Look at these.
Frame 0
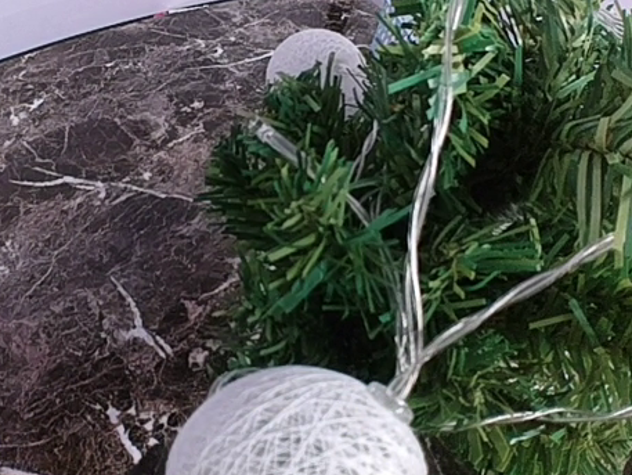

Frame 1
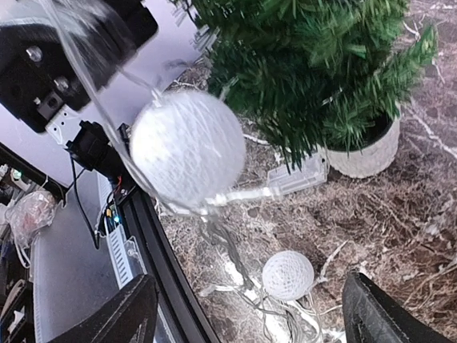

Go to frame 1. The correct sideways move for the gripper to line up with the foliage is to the right.
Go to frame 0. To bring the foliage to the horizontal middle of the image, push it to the left.
